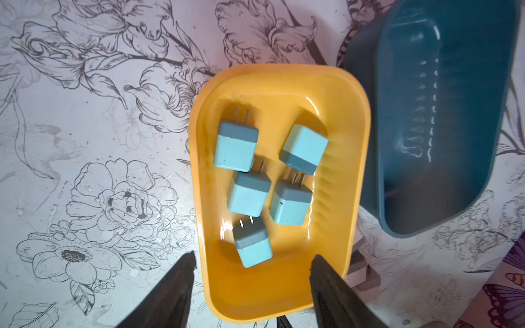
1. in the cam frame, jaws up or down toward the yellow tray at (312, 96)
Up
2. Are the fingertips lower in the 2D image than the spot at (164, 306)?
No
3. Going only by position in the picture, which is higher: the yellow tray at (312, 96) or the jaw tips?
The yellow tray at (312, 96)
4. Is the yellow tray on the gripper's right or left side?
Right
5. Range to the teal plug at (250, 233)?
Approx. 22.1 centimetres
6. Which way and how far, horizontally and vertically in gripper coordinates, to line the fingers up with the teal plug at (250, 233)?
Left: 0.6 centimetres and down: 8.4 centimetres
